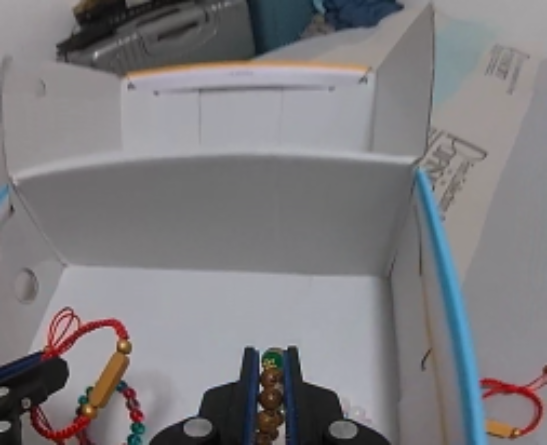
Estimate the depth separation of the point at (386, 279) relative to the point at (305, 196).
0.047 meters.
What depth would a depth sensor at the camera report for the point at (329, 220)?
0.268 meters.
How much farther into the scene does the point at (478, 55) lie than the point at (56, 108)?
0.415 meters.
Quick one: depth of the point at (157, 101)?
0.464 meters.
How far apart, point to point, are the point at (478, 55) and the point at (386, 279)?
0.786 meters.
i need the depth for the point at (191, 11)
0.729 meters.
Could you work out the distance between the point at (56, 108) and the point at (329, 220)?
0.311 meters.
